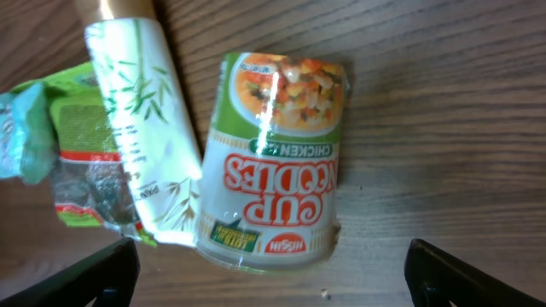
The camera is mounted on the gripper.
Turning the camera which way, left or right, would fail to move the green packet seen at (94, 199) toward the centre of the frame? right
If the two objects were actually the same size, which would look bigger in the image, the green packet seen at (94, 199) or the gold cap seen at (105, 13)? the gold cap
